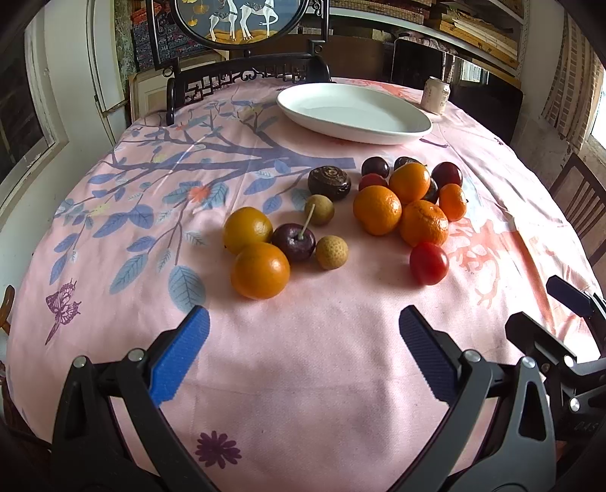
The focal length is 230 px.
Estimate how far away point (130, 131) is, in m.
0.34
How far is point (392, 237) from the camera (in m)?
0.19
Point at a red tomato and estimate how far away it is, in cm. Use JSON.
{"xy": [429, 263], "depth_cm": 14.6}
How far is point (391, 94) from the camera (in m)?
0.51
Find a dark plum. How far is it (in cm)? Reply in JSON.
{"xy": [294, 242], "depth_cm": 15.7}
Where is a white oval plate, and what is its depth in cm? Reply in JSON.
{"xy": [354, 114], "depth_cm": 35.6}
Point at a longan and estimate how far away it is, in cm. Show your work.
Location: (331, 253)
Edges: (314, 253), (348, 253)
Span in the image = 348 - 314 = 34 px
Real span: about 2.3 cm
Distance = focal length * real span / span in the image = 230 * 2.3 / 34 = 15.6 cm
